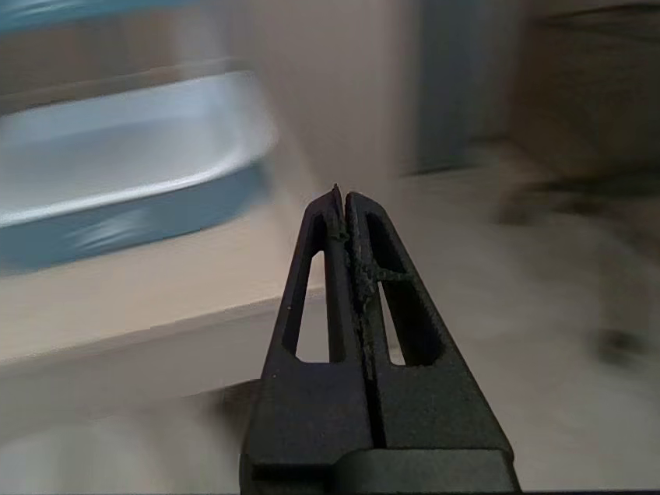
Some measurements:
Q: Estimate how far from the lens point (21, 317) is. Give it in cm. Leave out the unit.
A: 41.9
Q: How much distance separates the camera from point (605, 446), in cm? Leave out the unit.
A: 126.3
Q: Let me know the depth of point (447, 161). Give it in cm. Leave out the unit.
A: 234.5
Q: Out of point (160, 474) and point (252, 306), which is closer in?
A: point (252, 306)
Q: Point (28, 155) is how far from the camera, in cm? Leave out the unit.
A: 67.6
Q: I need to know: is point (178, 85) over 30 cm from the camera?
A: yes
